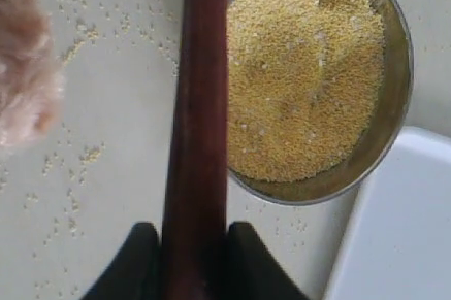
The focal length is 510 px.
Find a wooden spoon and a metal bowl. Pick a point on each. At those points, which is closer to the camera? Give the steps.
Wooden spoon: at (194, 203), depth ≈ 10.8 cm
Metal bowl: at (342, 177), depth ≈ 30.5 cm
Comparison: 10.8 < 30.5
Answer: wooden spoon
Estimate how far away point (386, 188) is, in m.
0.395
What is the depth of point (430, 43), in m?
0.388
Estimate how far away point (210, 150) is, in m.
0.112
